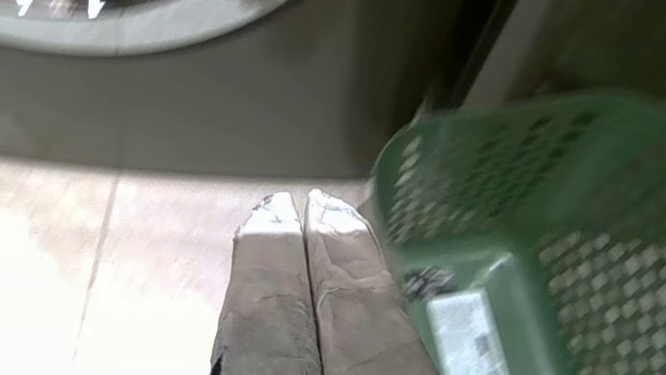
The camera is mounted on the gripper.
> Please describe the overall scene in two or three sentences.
The view looks down on a pale floor in front of a grey appliance-like surface with part of a rounded rim visible at the top left. A green plastic basket with perforated sides stands on the right, with a whitish item and a small dark item inside it. Two light-coloured gripper fingers extend from the bottom edge towards the middle of the picture.
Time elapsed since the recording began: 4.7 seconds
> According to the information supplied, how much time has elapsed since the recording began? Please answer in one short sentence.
The elapsed time is 4.7 seconds.
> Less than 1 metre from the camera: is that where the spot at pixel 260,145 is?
Yes.
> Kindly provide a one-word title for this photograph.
Laundry
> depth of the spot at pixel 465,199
Roughly 0.732 metres.
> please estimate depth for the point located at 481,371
Roughly 0.798 metres.
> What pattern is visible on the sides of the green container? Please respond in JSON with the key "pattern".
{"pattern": "rows of small holes"}
